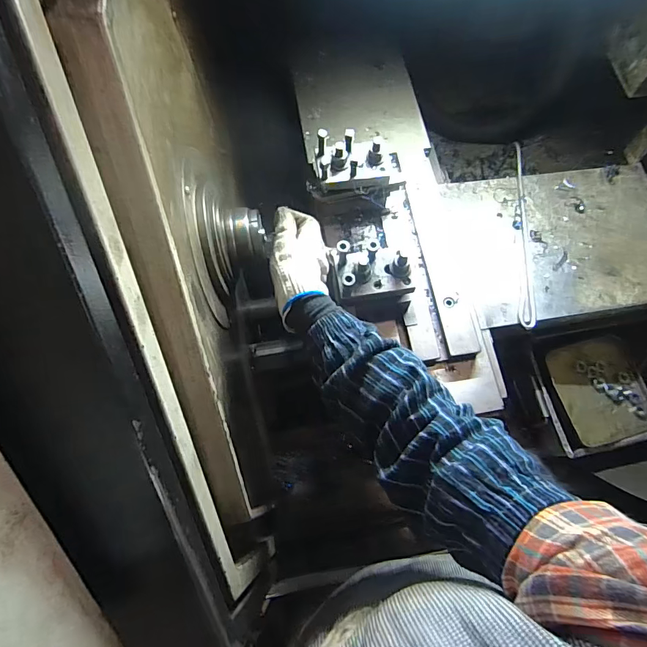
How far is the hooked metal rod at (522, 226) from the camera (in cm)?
71.8
